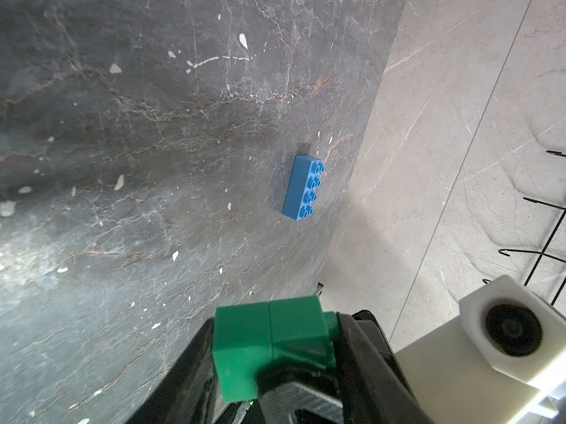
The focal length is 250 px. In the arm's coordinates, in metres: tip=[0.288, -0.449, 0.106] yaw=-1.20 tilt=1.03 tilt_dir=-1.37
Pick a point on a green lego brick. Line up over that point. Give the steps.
Green lego brick: pixel (269, 341)
Going straight down, the gripper lands at: (140, 243)
Error right in the image ≈ -0.012 m, after correcting for the viewing angle (in raw pixels, the point is right of the landing spot)
Error up in the image ≈ 0.021 m, after correcting for the viewing angle (in raw pixels, the point is below the landing spot)
Image right, in the arm's axes = (cos(yaw), sin(yaw)) = (cos(-1.20), sin(-1.20)) = (0.362, -0.932)
Image up, in the arm's axes = (-sin(yaw), cos(yaw)) = (0.932, 0.362)
Move = error right × image right + error up × image up = -0.012 × (0.362, -0.932) + 0.021 × (0.932, 0.362) = (0.015, 0.019) m
Goal = tip + move = (0.288, -0.449) + (0.015, 0.019) = (0.303, -0.430) m
Distance to move = √(0.015² + 0.019²) = 0.024 m
Lined up already (within 0.02 m)? 0.024 ≥ 0.02, so no
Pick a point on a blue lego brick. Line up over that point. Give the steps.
Blue lego brick: pixel (301, 188)
Going straight down, the gripper lands at: (140, 243)
Error right in the image ≈ 0.151 m
Error up in the image ≈ -0.047 m, after correcting for the viewing angle (in raw pixels, the point is above the landing spot)
Image right, in the arm's axes = (cos(yaw), sin(yaw)) = (cos(-1.20), sin(-1.20)) = (0.362, -0.932)
Image up, in the arm's axes = (-sin(yaw), cos(yaw)) = (0.932, 0.362)
Move = error right × image right + error up × image up = 0.151 × (0.362, -0.932) + (-0.047) × (0.932, 0.362) = (0.011, -0.158) m
Goal = tip + move = (0.288, -0.449) + (0.011, -0.158) = (0.299, -0.607) m
Distance to move = √(0.011² + (-0.158)²) = 0.158 m
Lined up already (within 0.02 m)? 0.158 ≥ 0.02, so no
